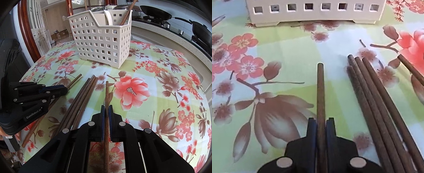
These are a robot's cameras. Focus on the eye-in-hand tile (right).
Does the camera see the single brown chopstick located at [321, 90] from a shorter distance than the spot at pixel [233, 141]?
no
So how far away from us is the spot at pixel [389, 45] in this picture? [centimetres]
about 19.0 centimetres
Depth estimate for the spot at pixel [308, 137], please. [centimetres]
about 10.4 centimetres
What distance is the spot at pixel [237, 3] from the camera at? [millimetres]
about 226 millimetres
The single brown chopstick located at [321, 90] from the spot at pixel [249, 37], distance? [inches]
about 3.9 inches
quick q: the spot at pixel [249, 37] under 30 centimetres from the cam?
yes
